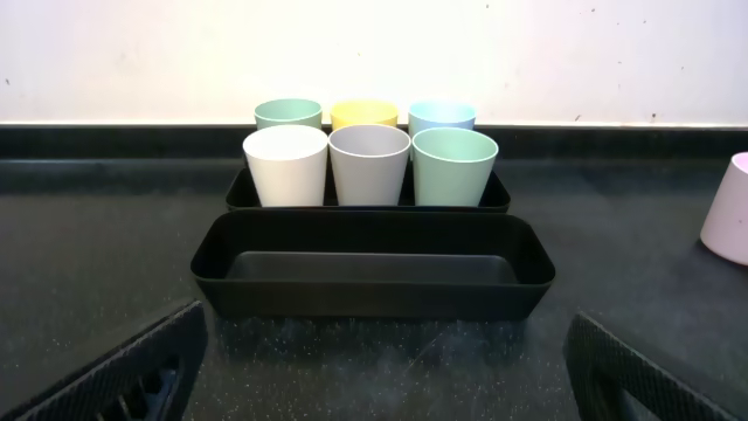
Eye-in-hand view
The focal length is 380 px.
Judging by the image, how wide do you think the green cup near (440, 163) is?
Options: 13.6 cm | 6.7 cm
6.7 cm
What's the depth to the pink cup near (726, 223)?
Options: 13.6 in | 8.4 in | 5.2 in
13.6 in
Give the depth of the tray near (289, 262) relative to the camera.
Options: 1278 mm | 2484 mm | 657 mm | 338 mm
338 mm
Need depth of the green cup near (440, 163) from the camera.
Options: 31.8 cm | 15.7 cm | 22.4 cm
31.8 cm
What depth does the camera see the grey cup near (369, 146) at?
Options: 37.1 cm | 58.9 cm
37.1 cm
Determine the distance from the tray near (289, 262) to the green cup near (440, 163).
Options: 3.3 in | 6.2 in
6.2 in
